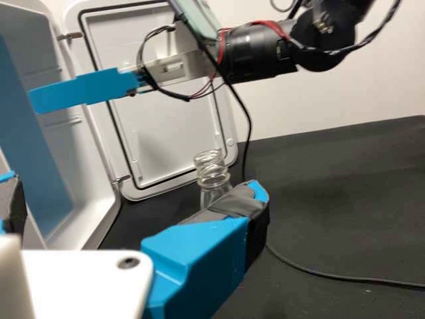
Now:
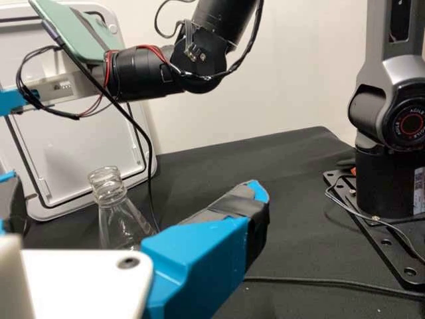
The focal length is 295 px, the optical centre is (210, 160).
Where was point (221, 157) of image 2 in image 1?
[304, 147]
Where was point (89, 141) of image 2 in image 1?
[176, 127]
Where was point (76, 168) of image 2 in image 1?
[164, 153]
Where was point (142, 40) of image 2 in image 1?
[226, 25]
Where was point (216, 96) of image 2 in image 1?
[300, 82]
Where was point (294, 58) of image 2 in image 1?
[395, 38]
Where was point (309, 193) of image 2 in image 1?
[423, 189]
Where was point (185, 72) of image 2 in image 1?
[307, 47]
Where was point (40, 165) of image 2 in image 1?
[134, 148]
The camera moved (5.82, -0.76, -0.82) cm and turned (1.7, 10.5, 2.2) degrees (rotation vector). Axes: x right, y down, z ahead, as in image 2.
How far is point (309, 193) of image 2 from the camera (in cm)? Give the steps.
Match in image 1: (423, 189)
Lens distortion: too large to triangulate
Depth ≈ 46.9 cm
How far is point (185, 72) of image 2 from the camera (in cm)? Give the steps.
Match in image 1: (307, 47)
Lens distortion: small
With the camera's turn undone = (307, 47) rotated by (-1.7, -10.5, -2.2) degrees = (245, 59)
Parallax in x = 245 - 185 = 60 px
Pixels from centre = 245 - 210 = 35 px
Depth = (focal length × move right - pixels from centre × move ahead) / parallax = (295 × 5.82 - 35 × (-0.82)) / 60 = (1716.9 - (-28.7)) / 60 = 1745.6 / 60 = 29.1 cm
